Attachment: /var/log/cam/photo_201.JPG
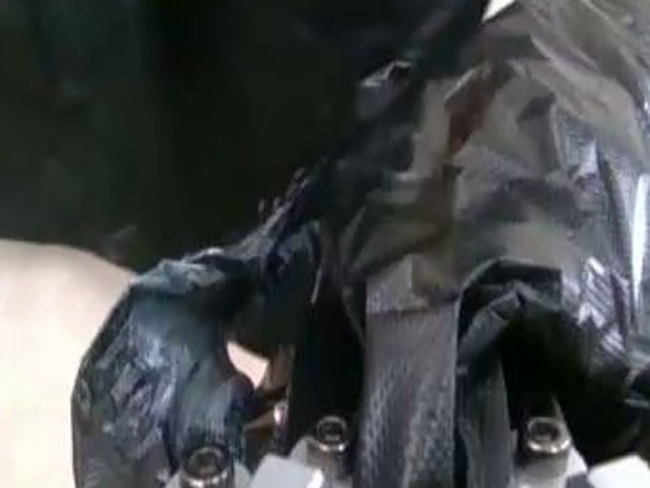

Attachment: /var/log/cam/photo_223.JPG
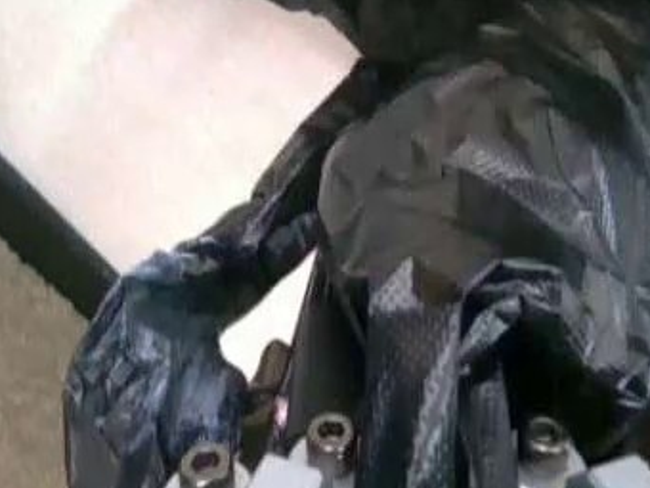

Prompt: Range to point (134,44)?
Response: The camera sees point (134,44) at a depth of 36.8 centimetres.

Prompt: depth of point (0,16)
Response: The estimated depth of point (0,16) from the camera is 37.2 centimetres.

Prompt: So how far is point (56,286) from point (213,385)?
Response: Measured point to point, point (56,286) and point (213,385) are 41.0 centimetres apart.

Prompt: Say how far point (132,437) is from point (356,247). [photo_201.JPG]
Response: Point (356,247) lies at a distance from point (132,437) of about 5.2 centimetres.

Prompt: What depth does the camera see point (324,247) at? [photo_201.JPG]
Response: The distance between the lens and point (324,247) is 12.7 centimetres.

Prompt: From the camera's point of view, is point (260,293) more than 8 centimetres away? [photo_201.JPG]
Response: Yes

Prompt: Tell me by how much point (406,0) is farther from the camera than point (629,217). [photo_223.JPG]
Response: Point (406,0) is farther from the camera than point (629,217) by 18.6 centimetres.

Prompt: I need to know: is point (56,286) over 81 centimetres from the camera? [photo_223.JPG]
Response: No

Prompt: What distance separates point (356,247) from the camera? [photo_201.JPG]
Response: Point (356,247) has a depth from the camera of 11.6 centimetres.

